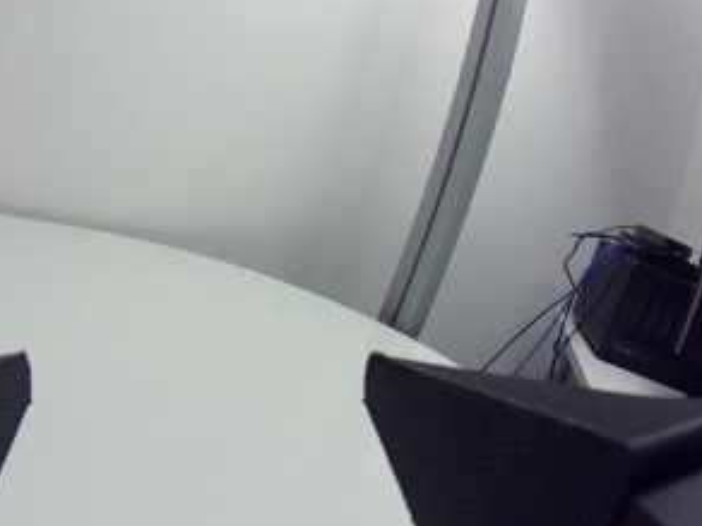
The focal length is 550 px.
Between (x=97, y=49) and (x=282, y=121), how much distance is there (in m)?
0.307

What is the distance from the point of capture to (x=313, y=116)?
859 mm

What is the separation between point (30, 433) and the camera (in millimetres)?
309

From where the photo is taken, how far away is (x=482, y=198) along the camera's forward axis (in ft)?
3.622

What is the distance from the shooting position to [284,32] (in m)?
0.779

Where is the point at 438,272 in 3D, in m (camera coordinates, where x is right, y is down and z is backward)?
(0.125, 0.014, -0.768)

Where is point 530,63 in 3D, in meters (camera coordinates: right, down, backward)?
(0.393, -0.398, -1.051)

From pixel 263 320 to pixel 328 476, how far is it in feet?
0.895

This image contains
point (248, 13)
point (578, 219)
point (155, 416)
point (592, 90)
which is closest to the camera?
point (155, 416)

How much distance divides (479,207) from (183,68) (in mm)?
656

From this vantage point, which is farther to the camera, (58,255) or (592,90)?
(592,90)

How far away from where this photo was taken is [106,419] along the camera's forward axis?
360mm

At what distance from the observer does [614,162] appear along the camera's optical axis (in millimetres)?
1313

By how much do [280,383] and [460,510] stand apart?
0.453 metres

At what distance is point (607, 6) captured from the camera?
112.1cm

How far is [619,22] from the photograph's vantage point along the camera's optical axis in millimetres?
1160

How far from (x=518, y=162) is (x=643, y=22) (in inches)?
23.90

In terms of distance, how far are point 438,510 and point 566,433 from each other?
3.3 cm

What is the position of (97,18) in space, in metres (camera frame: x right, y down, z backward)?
(-0.331, -0.337, -0.631)

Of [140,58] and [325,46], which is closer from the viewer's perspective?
[140,58]

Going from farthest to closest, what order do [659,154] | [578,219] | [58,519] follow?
[659,154], [578,219], [58,519]

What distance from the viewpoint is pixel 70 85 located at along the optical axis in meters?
0.649

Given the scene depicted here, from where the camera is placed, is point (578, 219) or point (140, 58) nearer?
point (140, 58)
